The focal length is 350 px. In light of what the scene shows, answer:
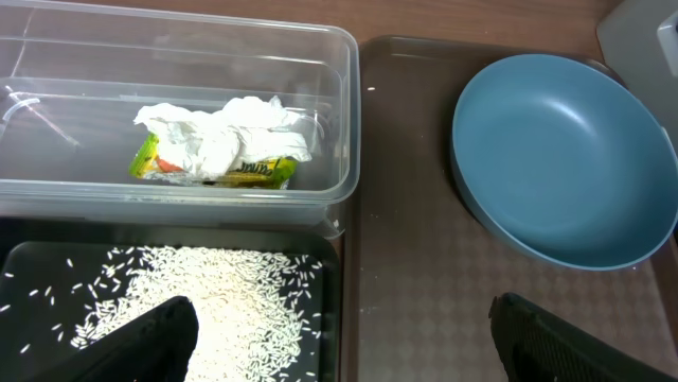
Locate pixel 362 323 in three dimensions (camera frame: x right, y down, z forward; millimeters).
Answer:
(17, 104, 272)

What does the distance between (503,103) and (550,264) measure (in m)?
0.161

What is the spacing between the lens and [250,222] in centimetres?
26.4

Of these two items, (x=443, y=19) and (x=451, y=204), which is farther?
(x=443, y=19)

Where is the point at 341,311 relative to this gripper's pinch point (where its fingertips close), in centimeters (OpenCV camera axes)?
(0.1, 6.0, 17.5)

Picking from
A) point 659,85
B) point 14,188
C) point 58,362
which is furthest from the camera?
point 659,85

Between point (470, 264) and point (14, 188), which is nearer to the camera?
point (14, 188)

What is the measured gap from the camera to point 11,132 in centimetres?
29.9

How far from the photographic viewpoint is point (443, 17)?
400 mm

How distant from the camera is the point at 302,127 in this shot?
30.7cm

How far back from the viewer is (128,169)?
29.7 cm

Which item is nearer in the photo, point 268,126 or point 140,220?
point 140,220

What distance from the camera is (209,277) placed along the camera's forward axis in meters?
0.272

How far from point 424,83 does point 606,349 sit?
334mm

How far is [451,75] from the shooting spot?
369 millimetres

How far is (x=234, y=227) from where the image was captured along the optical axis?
10.70 inches

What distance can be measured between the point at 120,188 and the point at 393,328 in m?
0.219

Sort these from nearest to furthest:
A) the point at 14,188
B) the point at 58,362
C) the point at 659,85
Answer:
the point at 14,188, the point at 58,362, the point at 659,85

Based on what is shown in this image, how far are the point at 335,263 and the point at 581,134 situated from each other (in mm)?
284

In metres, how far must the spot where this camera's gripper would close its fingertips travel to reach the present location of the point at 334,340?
0.185

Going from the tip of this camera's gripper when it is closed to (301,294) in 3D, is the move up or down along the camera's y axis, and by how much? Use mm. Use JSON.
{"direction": "down", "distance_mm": 49}

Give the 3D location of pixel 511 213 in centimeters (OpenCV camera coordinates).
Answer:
(15.6, 2.1, 31.6)

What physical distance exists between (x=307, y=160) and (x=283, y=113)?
49mm

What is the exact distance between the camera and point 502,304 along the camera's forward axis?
0.300 ft

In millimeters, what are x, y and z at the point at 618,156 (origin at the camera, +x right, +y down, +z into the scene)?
(267, -34, 328)

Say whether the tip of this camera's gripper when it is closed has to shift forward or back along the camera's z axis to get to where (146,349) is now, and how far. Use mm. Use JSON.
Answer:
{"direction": "back", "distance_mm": 23}

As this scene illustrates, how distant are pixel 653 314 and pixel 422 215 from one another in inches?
8.57
